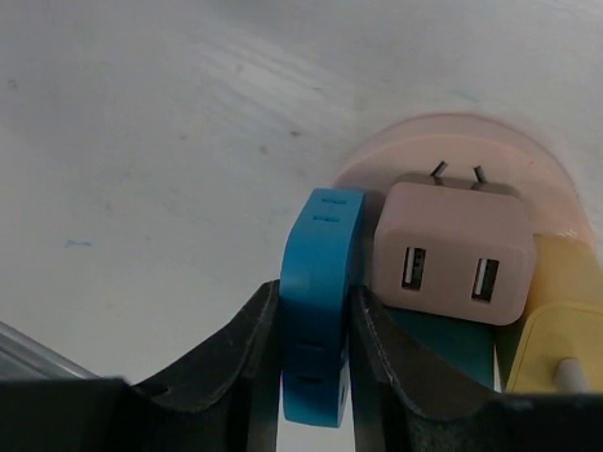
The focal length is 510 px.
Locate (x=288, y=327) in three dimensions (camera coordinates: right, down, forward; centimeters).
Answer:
(-0.3, 2.1, 10.7)

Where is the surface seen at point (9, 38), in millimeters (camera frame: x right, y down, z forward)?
(-127, -82, 226)

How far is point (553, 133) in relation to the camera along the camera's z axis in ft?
0.572

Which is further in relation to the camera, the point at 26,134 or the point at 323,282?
the point at 26,134

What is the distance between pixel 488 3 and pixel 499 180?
6.0 cm

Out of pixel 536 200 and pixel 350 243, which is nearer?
pixel 350 243

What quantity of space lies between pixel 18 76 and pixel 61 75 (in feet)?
0.077

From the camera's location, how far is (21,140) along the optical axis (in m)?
0.246

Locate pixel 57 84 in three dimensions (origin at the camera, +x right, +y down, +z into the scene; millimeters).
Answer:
(-108, -62, 228)

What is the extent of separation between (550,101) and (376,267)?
3.64 inches

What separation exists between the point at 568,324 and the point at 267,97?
5.28 inches

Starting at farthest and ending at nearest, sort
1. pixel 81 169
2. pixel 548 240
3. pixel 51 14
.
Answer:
pixel 81 169 → pixel 51 14 → pixel 548 240

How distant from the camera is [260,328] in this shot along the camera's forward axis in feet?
0.348

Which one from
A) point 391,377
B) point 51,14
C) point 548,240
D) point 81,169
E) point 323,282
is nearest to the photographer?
point 391,377

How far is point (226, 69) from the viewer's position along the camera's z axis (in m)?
0.202

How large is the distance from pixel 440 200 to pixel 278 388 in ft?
0.276

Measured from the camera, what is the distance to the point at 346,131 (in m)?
0.196

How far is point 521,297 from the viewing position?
0.126 m

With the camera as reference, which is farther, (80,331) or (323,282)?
(80,331)

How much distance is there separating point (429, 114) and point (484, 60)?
2.6cm

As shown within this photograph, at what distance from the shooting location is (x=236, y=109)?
20.7 cm

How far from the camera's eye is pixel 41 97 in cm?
23.3

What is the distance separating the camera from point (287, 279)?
0.128 meters
